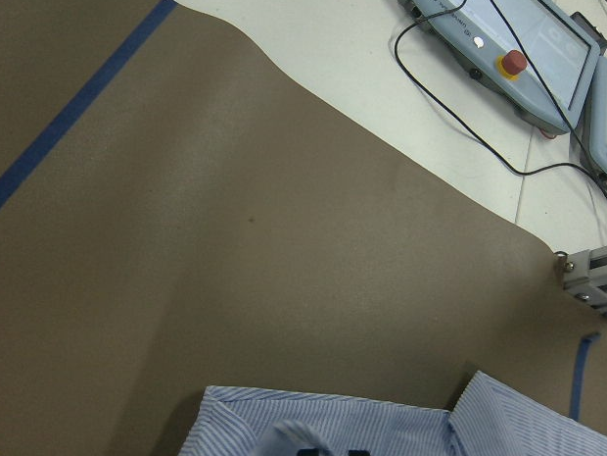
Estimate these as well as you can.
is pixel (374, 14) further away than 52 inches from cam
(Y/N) N
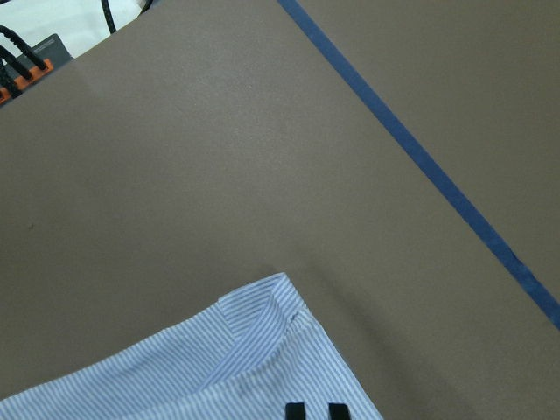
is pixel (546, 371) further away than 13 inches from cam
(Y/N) N
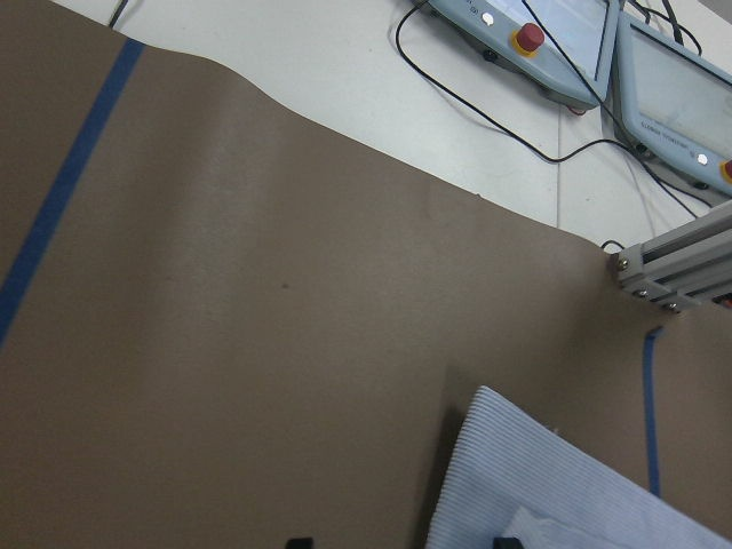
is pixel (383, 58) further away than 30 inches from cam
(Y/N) N
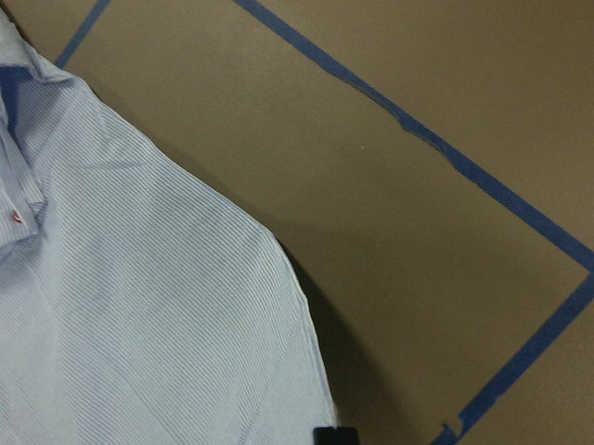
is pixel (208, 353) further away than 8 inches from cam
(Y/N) Y
